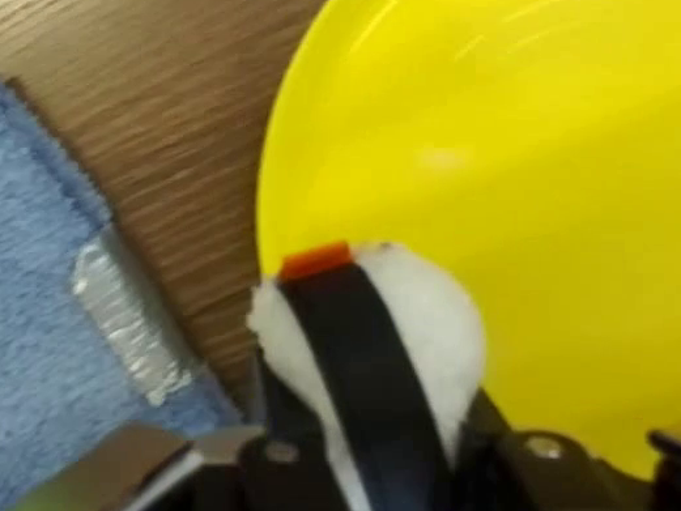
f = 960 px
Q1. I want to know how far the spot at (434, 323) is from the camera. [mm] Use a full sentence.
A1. The camera's distance to the spot at (434, 323) comes out to 155 mm.

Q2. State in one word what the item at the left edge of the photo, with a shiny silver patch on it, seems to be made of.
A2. fabric

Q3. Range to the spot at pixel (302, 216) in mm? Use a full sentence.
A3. In camera coordinates, the spot at pixel (302, 216) has a depth of 263 mm.

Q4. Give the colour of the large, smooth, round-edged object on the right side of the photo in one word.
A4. yellow

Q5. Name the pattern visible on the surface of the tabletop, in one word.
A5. woodgrain

